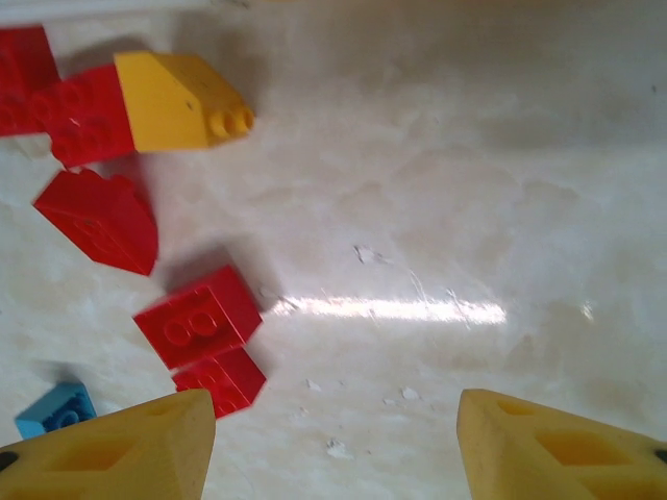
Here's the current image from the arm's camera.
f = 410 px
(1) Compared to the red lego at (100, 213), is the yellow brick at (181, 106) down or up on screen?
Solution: Up
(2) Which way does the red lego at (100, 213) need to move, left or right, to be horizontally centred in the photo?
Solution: Right
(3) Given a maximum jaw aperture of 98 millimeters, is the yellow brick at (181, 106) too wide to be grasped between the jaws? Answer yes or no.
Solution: No
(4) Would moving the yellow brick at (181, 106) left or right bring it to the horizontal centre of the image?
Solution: Right
